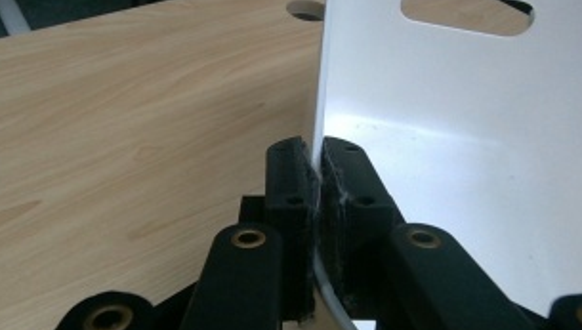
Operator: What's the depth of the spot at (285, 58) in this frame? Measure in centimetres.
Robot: approx. 38.6 centimetres
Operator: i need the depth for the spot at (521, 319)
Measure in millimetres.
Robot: approx. 54 millimetres
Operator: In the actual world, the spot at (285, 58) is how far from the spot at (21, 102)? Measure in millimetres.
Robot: approx. 221 millimetres
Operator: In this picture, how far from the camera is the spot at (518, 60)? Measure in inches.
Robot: approx. 10.3 inches
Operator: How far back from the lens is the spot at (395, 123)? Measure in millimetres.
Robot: approx. 289 millimetres
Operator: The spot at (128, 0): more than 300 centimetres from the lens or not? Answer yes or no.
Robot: no
